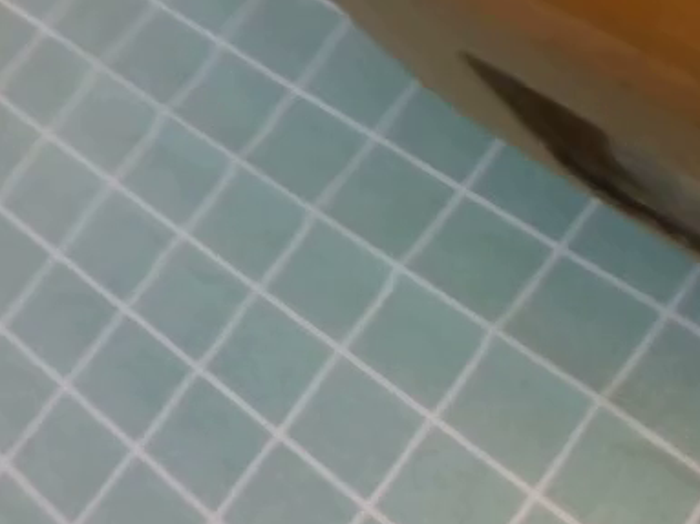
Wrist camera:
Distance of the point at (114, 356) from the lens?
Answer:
47cm.
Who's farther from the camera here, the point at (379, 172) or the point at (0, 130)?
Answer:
The point at (0, 130).
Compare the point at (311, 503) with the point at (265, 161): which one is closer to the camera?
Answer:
The point at (311, 503).
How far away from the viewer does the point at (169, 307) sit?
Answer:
47cm.
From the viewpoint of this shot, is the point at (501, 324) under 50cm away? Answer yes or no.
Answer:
Yes.
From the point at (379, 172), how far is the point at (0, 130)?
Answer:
20cm.
